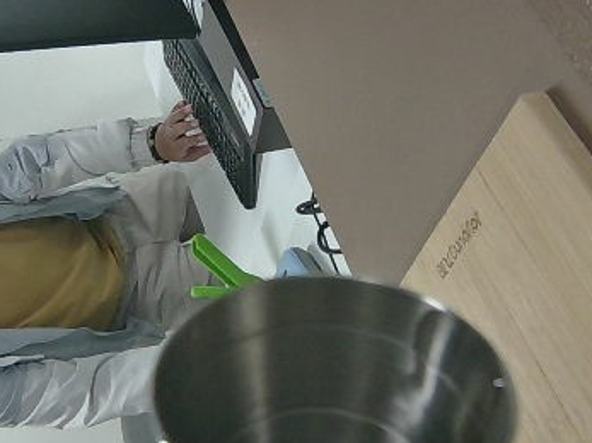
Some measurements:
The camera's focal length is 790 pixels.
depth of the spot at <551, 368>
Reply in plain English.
Seen from the camera, the spot at <551, 368> lies at a depth of 45.9 cm.
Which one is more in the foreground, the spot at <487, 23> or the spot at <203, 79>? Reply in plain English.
Checking the spot at <487, 23> against the spot at <203, 79>, the one with less depth is the spot at <487, 23>.
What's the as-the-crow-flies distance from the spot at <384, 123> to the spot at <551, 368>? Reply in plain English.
The straight-line distance between the spot at <384, 123> and the spot at <551, 368> is 23.0 cm.
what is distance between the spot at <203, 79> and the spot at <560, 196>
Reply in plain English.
Going straight from the spot at <203, 79> to the spot at <560, 196> covers 87.8 cm.
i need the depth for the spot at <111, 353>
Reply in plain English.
In camera coordinates, the spot at <111, 353> has a depth of 149.5 cm.
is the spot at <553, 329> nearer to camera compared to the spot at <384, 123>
yes
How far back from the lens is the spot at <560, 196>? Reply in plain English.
From the viewpoint of this photo, the spot at <560, 196> is 42.3 cm away.
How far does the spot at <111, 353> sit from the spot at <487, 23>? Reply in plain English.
The real-world distance between the spot at <487, 23> and the spot at <111, 353> is approximately 118.1 cm.
